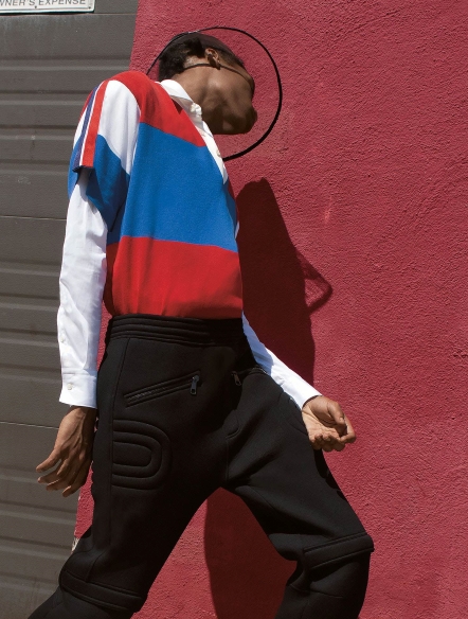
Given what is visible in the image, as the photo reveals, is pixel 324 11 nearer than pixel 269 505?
No

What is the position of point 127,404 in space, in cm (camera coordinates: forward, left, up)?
(264, 27, -24)

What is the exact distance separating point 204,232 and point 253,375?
1.33 feet

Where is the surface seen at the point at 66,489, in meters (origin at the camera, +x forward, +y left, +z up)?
(2.71, 0.44, -0.47)

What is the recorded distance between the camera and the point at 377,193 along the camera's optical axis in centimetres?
325

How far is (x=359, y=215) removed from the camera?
3.26 m

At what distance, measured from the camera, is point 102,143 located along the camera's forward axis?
2.68m

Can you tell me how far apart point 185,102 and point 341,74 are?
621 millimetres

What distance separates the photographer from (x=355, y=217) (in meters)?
3.26

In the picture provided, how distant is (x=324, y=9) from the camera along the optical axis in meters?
3.36

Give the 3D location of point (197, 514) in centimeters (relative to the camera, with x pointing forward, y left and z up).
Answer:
(331, 12, -66)

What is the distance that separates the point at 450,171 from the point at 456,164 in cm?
3

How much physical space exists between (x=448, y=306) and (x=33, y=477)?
5.31 ft

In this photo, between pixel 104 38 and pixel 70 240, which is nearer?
pixel 70 240

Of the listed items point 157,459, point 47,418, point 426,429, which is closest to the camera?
point 157,459

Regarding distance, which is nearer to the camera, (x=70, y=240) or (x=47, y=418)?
(x=70, y=240)

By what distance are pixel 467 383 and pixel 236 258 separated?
2.75 ft

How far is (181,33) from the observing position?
3.33 metres

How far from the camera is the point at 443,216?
3185 millimetres

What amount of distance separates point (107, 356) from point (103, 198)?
411 millimetres

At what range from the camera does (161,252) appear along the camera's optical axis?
2725mm

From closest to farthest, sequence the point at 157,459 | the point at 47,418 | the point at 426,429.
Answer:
the point at 157,459 < the point at 426,429 < the point at 47,418

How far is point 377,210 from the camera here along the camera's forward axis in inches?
128
